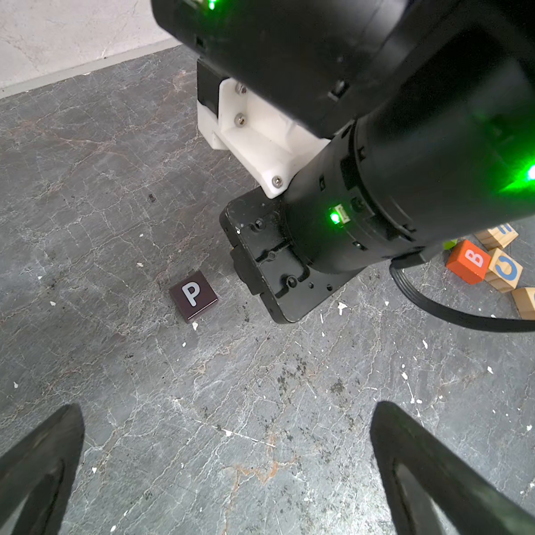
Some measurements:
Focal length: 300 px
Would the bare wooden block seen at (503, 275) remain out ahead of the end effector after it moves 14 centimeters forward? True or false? True.
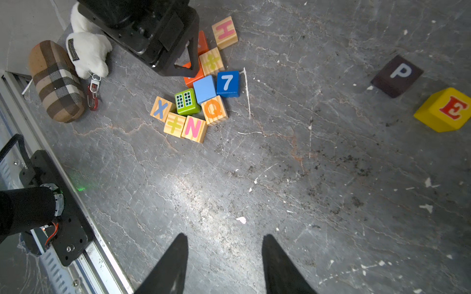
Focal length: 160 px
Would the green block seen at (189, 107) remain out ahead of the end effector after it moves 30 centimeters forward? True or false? False.
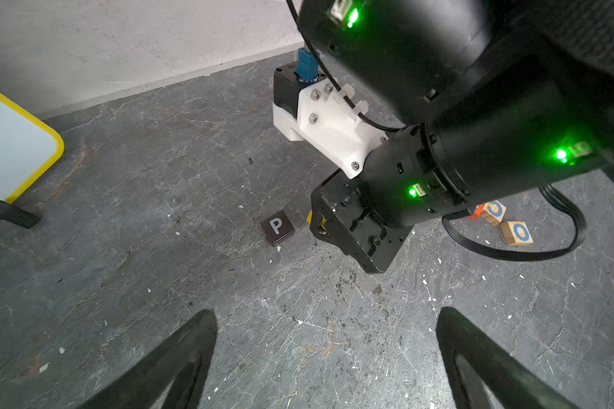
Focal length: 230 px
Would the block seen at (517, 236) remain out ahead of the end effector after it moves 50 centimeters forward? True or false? False.
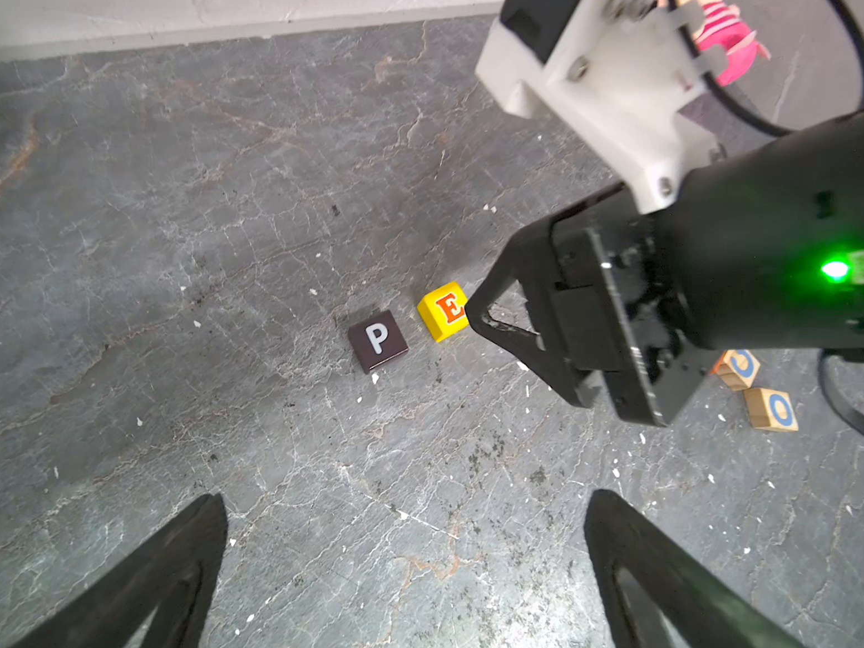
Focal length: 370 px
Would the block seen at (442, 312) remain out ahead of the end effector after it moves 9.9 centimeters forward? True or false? True.
